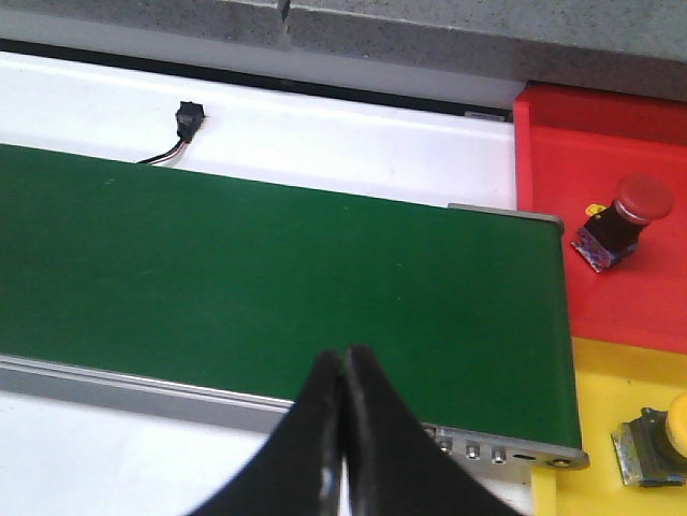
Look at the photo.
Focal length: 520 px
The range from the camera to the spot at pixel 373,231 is 0.352 metres.
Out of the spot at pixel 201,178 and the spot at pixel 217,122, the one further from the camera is the spot at pixel 217,122.
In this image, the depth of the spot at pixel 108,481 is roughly 0.326 metres.
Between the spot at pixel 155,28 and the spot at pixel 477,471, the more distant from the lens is the spot at pixel 155,28.
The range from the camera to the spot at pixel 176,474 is 0.330 metres.
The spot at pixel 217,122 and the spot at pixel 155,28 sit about 0.102 metres from each other.
